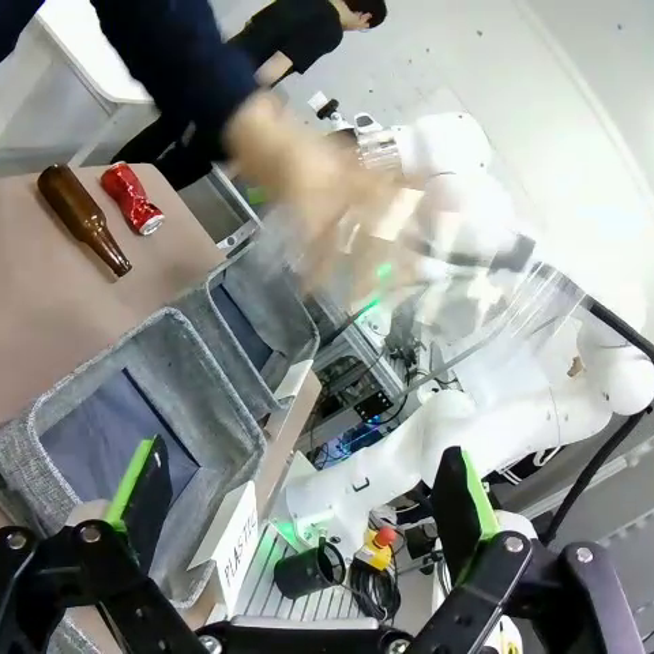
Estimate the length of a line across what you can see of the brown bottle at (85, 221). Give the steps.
Physical span ≈ 5.5 cm
Endpoints: (71, 232), (101, 210)
Span in the image = √((101 - 71)² + (232 - 210)²) = 37 px
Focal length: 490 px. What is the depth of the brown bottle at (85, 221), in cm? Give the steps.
Depth = focal length · physical span / span in the image = 490 · 5.5 / 37 = 72.8 cm
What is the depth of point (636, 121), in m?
2.032
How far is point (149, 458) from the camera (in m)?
0.128
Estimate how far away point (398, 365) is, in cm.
165.5
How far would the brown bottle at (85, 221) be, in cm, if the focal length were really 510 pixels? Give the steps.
Depth = focal length · physical span / span in the image = 510 · 5.5 / 37 = 75.8 cm
